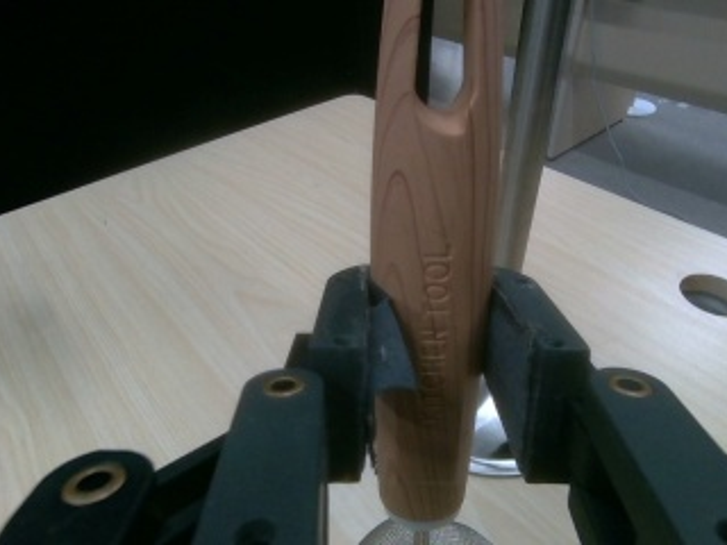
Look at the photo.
Q: In terms of depth, which comes first from the camera: pixel (414, 37) or pixel (160, 214)?
A: Pixel (414, 37).
Q: Pixel (221, 294) further away than pixel (148, 60)?
A: No.
Q: Distance of the wooden handle at (441, 228) from the lens?
A: 85 millimeters.
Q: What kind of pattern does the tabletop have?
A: The tabletop has a pale wood-grain pattern.
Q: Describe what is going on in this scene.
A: A dark two-fingered gripper is holding a brown wooden handle upright above a light-coloured table. A metal pole stands behind the handle, and the table has a round hole in it on the right. The upper left of the background is black, and a grey floor shows at the upper right.
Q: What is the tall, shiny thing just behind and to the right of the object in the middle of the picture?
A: It is a silver metal pole.
